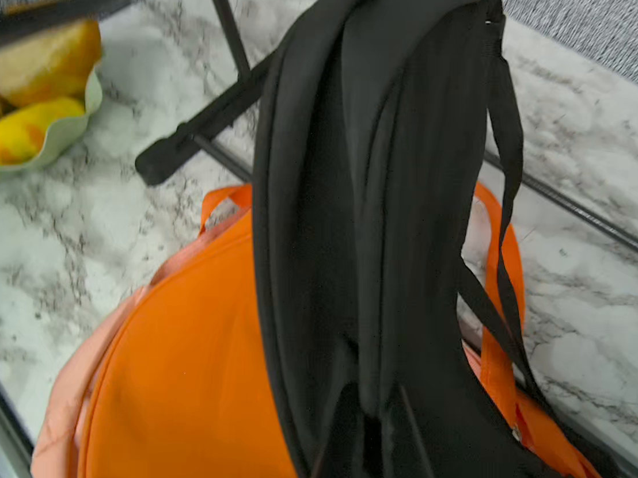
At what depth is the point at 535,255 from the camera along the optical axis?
14.91 inches

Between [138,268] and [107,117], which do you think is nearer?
[138,268]

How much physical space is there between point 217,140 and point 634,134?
1.702 feet

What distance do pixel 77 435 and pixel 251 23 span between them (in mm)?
504

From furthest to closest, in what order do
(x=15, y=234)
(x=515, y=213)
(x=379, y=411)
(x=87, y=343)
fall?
(x=15, y=234) > (x=515, y=213) > (x=87, y=343) > (x=379, y=411)

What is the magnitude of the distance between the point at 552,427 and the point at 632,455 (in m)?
0.089

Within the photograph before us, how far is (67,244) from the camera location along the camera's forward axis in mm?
438

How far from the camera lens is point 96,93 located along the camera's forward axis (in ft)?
1.487

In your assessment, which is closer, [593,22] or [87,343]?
[87,343]

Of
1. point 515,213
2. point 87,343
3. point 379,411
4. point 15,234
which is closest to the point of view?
point 379,411

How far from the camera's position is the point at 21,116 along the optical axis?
42.9cm

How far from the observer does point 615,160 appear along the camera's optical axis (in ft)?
1.354

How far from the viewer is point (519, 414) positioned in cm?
28.8

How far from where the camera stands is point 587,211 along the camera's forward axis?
15.10 inches

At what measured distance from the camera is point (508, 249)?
375mm

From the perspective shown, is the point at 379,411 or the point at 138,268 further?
the point at 138,268

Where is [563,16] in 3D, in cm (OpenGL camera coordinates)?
(36.2, 30.7, -49.5)

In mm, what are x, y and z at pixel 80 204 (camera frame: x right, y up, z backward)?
(-250, 39, -456)

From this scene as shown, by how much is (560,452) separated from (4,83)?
0.619 metres

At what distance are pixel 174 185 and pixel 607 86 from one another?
0.566 metres

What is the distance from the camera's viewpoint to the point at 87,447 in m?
0.257

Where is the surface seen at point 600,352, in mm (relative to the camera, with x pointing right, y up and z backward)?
(261, -98, -336)

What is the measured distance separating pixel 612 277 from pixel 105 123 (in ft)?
1.964
